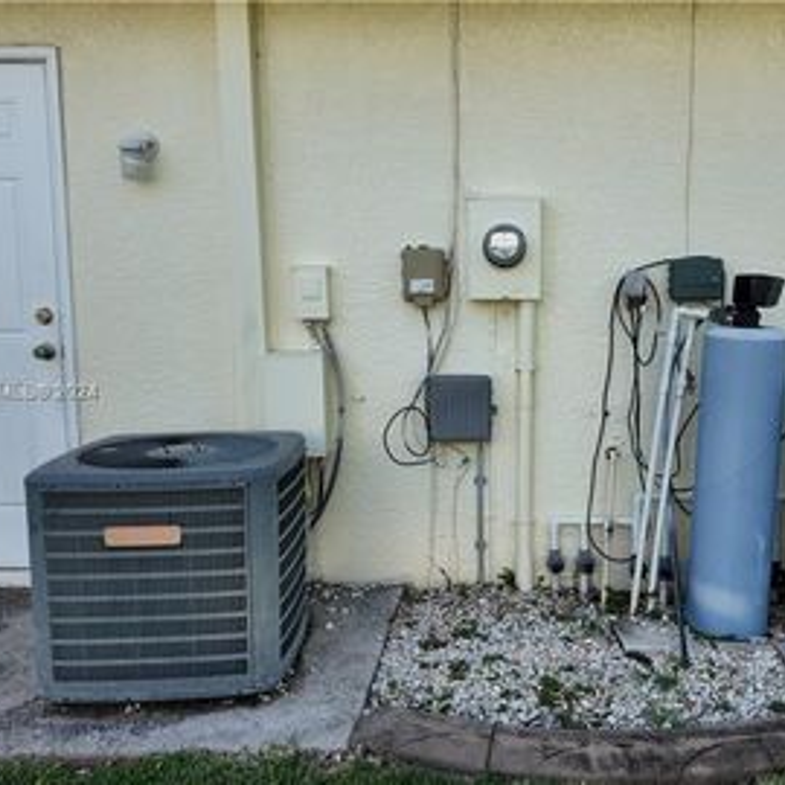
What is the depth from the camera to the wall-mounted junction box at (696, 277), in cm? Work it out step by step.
Edge pixels: (666, 279), (726, 279)
Real size across the view ~ 23.3 cm
Size in the image = 726 - 666 = 60 px
Focal length ~ 920 px
Depth = focal length * real size / size in the image = 920 * 23.3 / 60 = 357.3 cm
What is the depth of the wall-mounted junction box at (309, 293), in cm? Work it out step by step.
Edge pixels: (311, 263), (311, 322)
Real size across the view ~ 23.7 cm
Size in the image = 322 - 263 = 59 px
Depth = focal length * real size / size in the image = 920 * 23.7 / 59 = 369.6 cm
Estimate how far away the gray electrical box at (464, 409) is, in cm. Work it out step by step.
Edge pixels: (425, 408), (495, 408)
Real size across the view ~ 28.4 cm
Size in the image = 495 - 425 = 70 px
Depth = focal length * real size / size in the image = 920 * 28.4 / 70 = 373.3 cm
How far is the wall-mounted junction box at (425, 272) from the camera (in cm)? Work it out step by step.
Edge pixels: (425, 244), (425, 307)
Real size across the view ~ 25.5 cm
Size in the image = 307 - 244 = 63 px
Depth = focal length * real size / size in the image = 920 * 25.5 / 63 = 372.4 cm
